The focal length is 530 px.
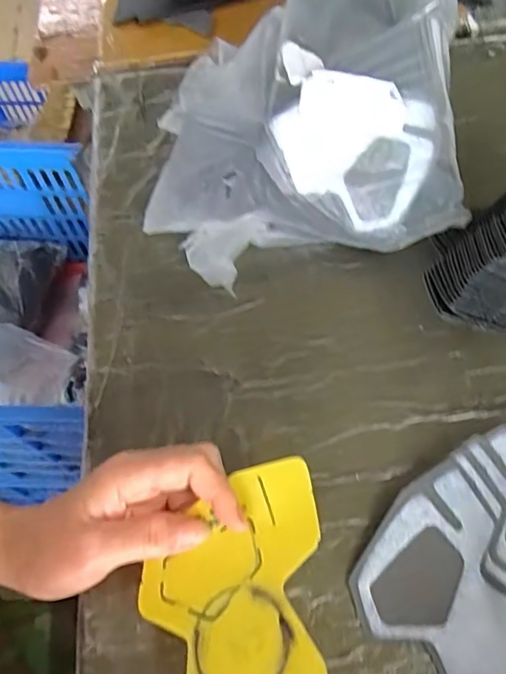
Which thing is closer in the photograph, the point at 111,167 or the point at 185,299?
the point at 185,299

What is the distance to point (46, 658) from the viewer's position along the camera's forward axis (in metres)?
0.375

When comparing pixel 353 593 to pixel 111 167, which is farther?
pixel 111 167

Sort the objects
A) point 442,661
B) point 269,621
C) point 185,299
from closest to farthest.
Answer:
1. point 269,621
2. point 442,661
3. point 185,299

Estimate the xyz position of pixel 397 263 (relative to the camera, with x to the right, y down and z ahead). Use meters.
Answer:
(0.118, -0.059, 0.415)

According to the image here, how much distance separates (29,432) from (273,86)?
48.6 cm

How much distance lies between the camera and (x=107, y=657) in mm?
304

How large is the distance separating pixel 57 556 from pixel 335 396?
193mm

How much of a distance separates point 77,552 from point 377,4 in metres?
0.412

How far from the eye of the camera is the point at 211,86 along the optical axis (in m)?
0.439

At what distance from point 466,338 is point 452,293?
0.060m

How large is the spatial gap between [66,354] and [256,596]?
25.67 inches

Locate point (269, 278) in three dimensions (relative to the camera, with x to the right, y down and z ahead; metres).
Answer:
(0.016, -0.046, 0.419)

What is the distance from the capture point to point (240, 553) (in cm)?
28.4

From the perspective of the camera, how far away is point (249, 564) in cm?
28.0

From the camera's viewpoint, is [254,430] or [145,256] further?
[145,256]

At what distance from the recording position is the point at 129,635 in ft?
1.014

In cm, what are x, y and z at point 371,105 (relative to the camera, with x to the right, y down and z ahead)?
(8.3, -15.7, 35.3)

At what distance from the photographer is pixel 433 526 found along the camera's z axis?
1.025 ft

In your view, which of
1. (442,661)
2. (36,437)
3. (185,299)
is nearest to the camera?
(442,661)

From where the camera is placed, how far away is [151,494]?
0.289 m

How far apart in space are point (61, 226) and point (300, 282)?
642 mm

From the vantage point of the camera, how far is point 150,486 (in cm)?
28.6
